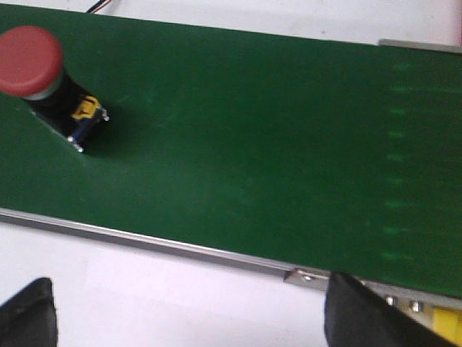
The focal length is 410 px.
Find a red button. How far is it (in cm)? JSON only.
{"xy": [24, 61], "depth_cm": 18.7}
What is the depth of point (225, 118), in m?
0.266
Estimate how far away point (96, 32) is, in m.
0.291
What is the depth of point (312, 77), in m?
0.269
